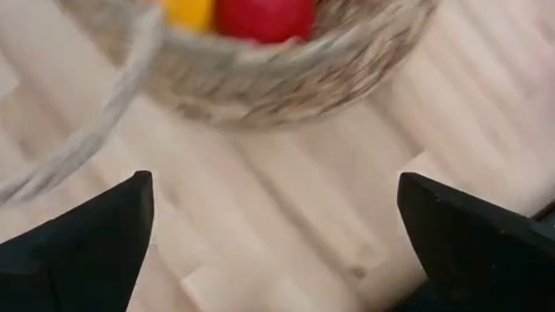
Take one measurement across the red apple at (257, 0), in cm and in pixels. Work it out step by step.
Physical size: about 7.5 cm
Endpoints: (218, 0), (313, 0)
Size in the image = 313 - 218 = 95 px
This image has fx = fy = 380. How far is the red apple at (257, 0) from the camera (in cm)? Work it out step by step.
Depth = focal length * physical size / size in the image = 380 * 7.5 / 95 = 30.0 cm
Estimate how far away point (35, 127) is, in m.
0.392
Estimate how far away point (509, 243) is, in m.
0.069
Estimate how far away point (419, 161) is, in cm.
36.7
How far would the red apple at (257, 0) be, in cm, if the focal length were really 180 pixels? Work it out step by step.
Depth = focal length * physical size / size in the image = 180 * 7.5 / 95 = 14.2 cm
